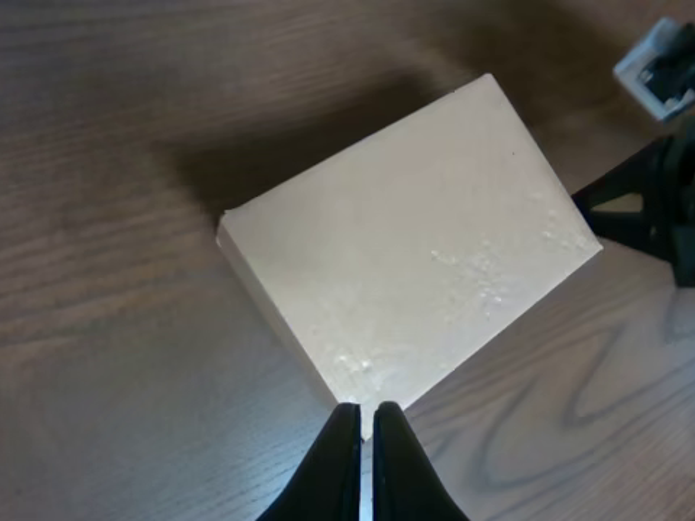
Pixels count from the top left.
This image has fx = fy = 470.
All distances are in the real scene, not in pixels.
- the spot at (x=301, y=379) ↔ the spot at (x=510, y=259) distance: 16.7 centimeters
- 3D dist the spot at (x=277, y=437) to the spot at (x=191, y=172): 19.6 centimeters
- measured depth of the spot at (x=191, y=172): 33.9 centimeters
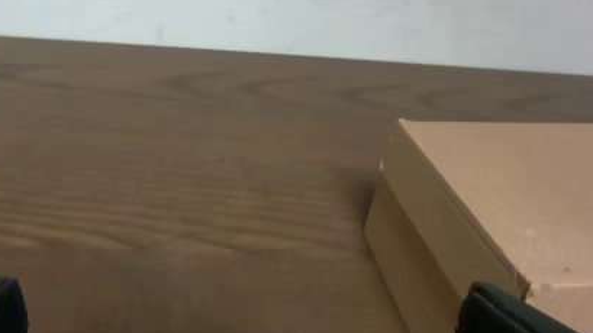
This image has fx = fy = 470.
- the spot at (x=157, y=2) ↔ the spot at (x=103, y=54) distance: 9.1 centimeters
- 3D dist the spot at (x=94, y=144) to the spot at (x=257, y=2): 27.9 centimeters
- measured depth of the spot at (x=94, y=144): 39.9 centimeters
